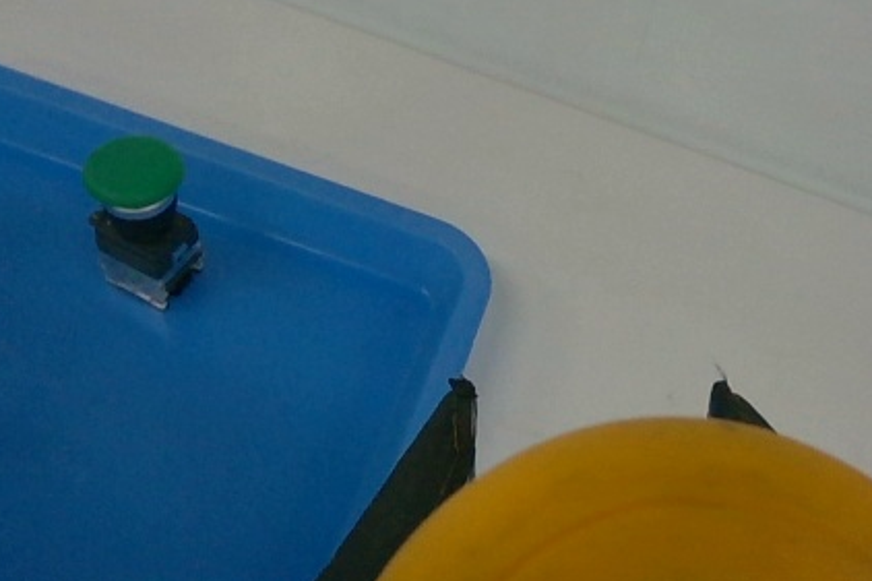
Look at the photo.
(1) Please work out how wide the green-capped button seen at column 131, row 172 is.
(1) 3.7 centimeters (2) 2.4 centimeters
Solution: 1
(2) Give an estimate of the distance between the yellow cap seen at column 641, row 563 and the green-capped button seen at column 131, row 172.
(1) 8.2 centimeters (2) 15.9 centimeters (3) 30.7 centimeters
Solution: 3
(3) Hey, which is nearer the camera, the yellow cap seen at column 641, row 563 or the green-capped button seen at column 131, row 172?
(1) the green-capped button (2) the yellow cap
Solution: 2
